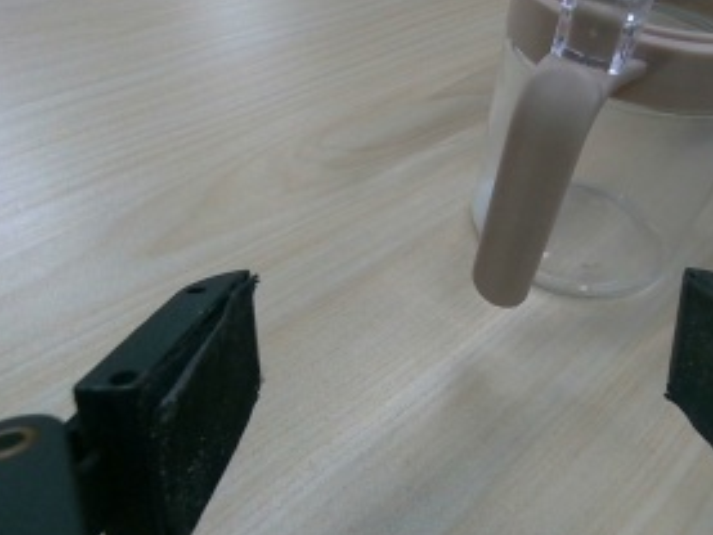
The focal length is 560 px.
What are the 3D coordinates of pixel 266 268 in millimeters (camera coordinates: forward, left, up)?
(201, 31, 0)

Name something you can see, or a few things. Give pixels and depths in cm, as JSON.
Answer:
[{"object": "beige latch strap", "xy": [531, 181], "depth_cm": 13.0}]

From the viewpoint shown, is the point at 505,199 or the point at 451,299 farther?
the point at 451,299

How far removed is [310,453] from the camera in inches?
6.05

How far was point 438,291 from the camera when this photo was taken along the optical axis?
193mm

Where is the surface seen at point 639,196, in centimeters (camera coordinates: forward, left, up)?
(15.8, -8.5, 2.1)

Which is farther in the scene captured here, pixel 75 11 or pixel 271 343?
pixel 75 11

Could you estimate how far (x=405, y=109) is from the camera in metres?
0.277

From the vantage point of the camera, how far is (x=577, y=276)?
0.601 ft

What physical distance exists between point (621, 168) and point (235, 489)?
13.6 cm

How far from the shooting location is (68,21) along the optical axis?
1.093 feet

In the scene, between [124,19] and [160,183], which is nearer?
[160,183]

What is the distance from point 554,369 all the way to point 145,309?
0.434 feet

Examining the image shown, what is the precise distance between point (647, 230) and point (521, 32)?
7.3 cm

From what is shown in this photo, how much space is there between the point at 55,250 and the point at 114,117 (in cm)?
8.6

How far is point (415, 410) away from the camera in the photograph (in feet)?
0.533

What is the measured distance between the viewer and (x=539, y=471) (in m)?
0.148

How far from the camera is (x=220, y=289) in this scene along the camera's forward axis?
0.092 metres
